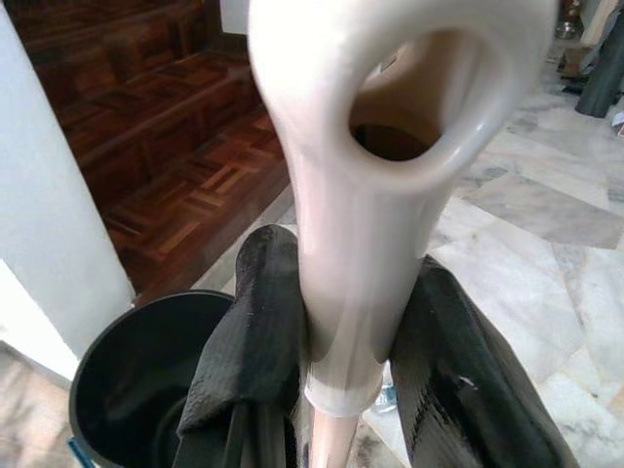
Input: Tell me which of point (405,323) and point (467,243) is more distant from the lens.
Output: Point (467,243)
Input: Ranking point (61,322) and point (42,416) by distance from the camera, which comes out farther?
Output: Point (42,416)
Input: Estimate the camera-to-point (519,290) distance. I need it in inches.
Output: Around 41.0 inches
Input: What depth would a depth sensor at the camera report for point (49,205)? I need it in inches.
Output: Around 21.5 inches
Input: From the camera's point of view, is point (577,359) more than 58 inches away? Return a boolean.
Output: False
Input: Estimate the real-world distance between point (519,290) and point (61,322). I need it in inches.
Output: Around 40.8 inches
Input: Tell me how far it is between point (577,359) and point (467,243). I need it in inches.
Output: Around 16.1 inches
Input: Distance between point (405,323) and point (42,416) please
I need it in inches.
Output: Around 38.6 inches
